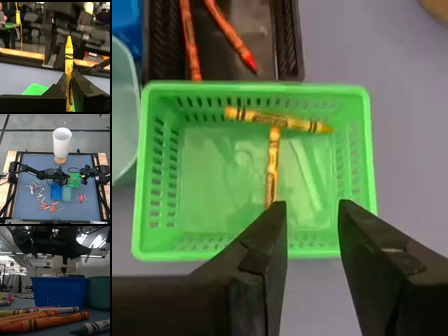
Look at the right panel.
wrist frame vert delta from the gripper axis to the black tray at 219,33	7.2 cm up
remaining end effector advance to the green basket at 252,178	13.5 cm
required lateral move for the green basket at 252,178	left
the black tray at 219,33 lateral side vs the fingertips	left
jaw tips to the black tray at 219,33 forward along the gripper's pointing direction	20.3 cm
